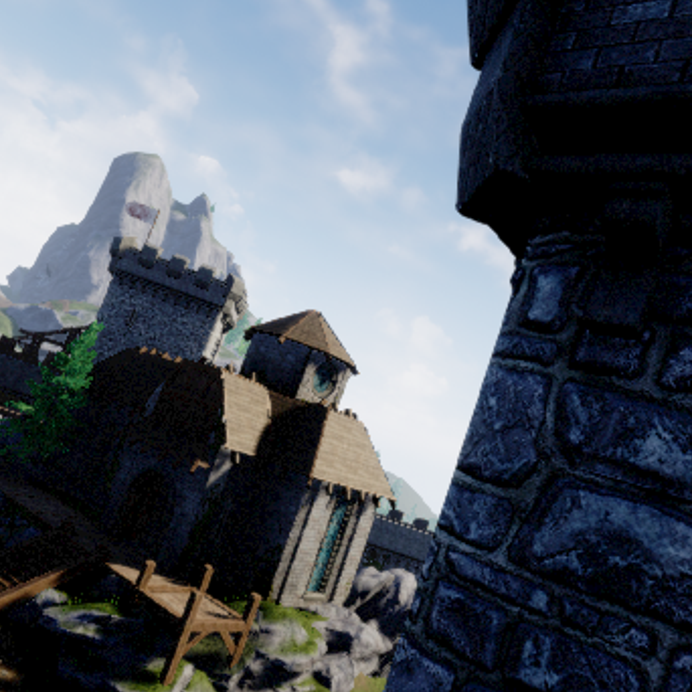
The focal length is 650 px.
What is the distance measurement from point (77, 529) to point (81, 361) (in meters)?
11.6

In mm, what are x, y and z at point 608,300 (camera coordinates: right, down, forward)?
(1576, -264, 3809)

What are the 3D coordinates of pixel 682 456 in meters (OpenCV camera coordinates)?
(1.85, 0.61, 3.43)

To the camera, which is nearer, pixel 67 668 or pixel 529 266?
pixel 529 266

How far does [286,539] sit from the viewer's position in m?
28.4

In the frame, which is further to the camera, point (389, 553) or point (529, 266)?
point (389, 553)

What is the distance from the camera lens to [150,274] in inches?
2287

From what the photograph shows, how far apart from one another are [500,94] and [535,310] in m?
1.42

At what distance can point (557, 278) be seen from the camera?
4.23 meters

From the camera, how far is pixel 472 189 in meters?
4.61

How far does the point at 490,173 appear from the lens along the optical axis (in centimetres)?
425

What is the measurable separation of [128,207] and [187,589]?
42.4 meters

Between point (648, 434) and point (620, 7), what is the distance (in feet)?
8.77

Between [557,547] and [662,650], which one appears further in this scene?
[557,547]

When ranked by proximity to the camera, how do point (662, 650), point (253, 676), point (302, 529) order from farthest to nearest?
point (302, 529), point (253, 676), point (662, 650)

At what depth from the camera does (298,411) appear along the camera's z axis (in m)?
32.0

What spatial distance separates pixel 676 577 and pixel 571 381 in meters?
1.24

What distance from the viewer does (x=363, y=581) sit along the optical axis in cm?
3298

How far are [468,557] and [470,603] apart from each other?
0.89 ft

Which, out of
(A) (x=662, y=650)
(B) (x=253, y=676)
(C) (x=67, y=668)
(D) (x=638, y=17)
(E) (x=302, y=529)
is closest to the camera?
(A) (x=662, y=650)

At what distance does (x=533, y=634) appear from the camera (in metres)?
3.58

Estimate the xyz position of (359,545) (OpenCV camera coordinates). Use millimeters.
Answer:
(750, 10031, 32058)

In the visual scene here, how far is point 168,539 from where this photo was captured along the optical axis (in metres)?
28.4
